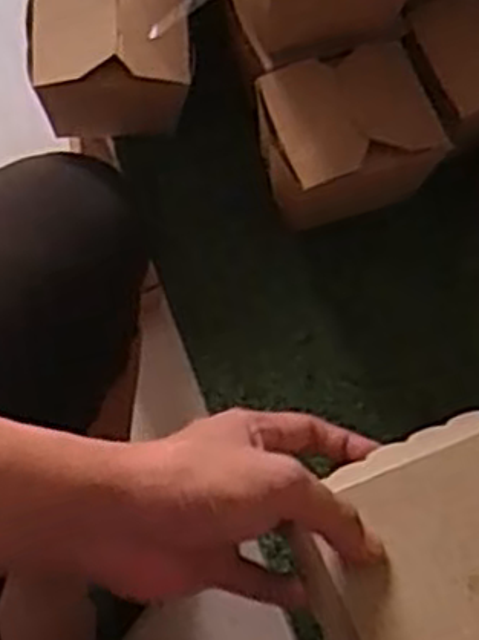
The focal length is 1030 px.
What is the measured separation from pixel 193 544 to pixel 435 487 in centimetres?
13.5

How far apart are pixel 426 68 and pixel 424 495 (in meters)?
0.275

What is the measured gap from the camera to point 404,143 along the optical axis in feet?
2.044

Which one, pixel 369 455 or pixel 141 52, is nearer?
pixel 369 455

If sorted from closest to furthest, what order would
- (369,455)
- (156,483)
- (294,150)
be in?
(156,483) → (369,455) → (294,150)

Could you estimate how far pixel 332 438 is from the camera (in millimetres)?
563

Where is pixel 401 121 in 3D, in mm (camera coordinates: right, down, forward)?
(98, -121, 629)

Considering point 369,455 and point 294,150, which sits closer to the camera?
point 369,455

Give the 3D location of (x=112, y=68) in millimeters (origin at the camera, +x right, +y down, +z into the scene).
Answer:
(-77, -153, 616)

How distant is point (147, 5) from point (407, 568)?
14.35 inches

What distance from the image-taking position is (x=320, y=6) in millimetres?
587

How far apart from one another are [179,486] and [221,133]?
1.016 feet

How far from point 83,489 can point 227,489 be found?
0.064 meters

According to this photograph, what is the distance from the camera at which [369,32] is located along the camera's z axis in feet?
2.078

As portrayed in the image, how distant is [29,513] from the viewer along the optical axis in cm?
43.2

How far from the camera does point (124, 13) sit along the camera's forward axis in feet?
2.037

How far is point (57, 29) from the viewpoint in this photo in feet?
2.043

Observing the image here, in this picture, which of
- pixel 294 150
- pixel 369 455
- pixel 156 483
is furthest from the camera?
pixel 294 150

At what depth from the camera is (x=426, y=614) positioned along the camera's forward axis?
1.660 feet

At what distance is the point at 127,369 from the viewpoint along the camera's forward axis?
2.164 ft

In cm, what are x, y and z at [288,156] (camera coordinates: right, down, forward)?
(2.9, -9.7, 61.1)

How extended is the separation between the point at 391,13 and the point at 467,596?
338 mm

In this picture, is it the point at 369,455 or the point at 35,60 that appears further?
the point at 35,60
